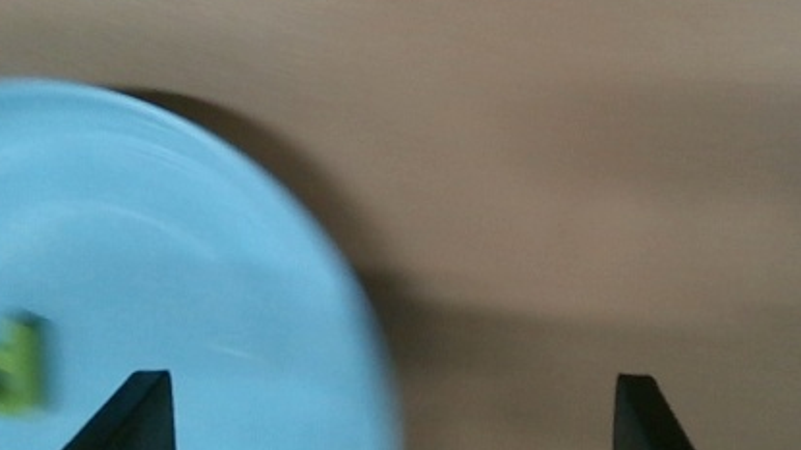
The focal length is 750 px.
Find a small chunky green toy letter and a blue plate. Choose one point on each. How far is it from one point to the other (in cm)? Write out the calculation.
Small chunky green toy letter: at (6, 365), depth ≈ 23.3 cm
Blue plate: at (68, 203), depth ≈ 23.3 cm
Difference in the image plane ≈ 5.5 cm
Depth difference = 23.3 − 23.3 = 0.0 cm
Total distance = √(difference in the image plane² + depth difference²) = √(5.5² + 0.0²) = 5.5 cm
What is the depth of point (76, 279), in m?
0.236
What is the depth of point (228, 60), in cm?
22.6
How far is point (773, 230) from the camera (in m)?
0.214
